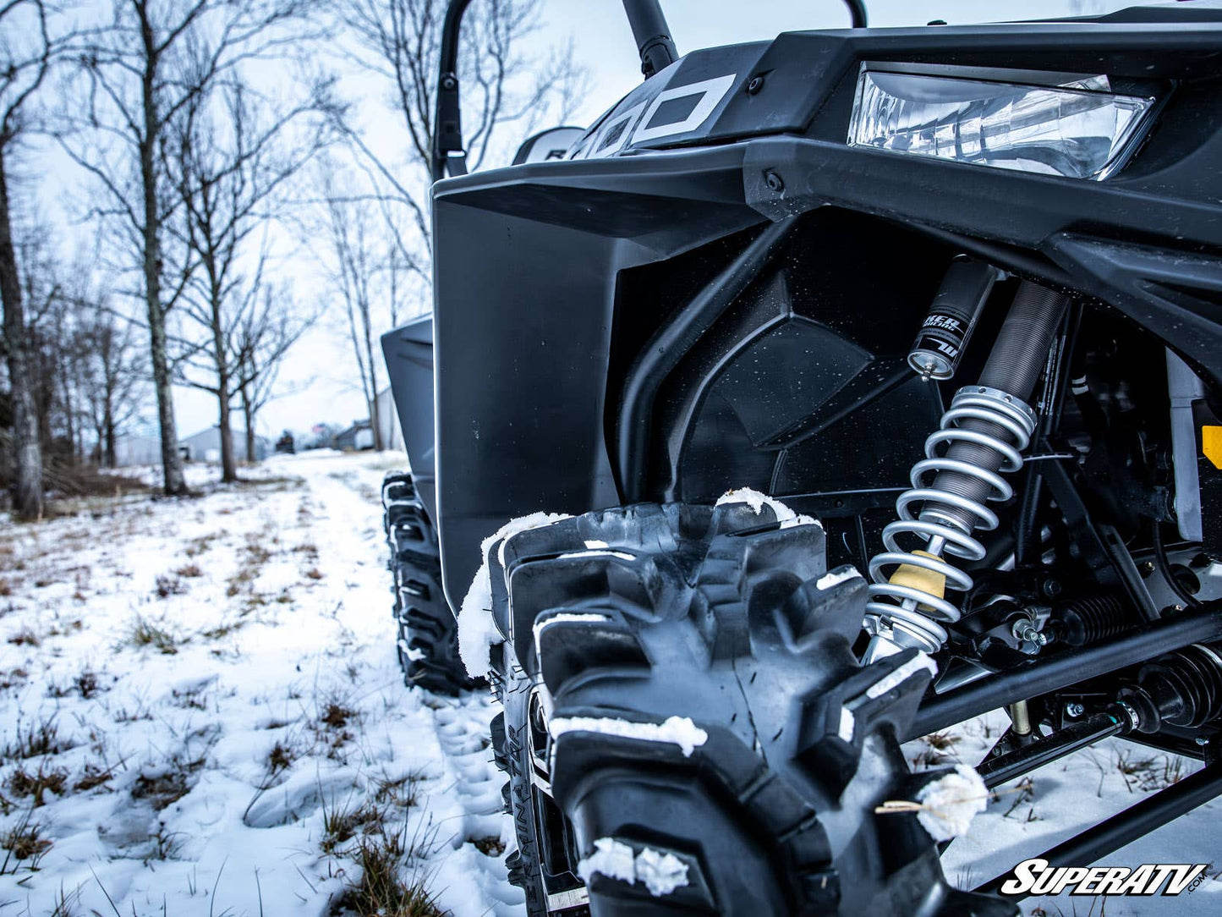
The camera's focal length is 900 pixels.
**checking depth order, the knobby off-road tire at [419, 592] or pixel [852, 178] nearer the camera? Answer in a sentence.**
That's pixel [852, 178].

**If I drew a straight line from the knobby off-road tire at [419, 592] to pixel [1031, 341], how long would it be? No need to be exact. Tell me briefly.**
Around 1948 mm.

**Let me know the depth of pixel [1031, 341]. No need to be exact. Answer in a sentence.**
Pixel [1031, 341] sits about 1200 mm away.

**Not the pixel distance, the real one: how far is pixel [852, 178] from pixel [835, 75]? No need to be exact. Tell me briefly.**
143 mm

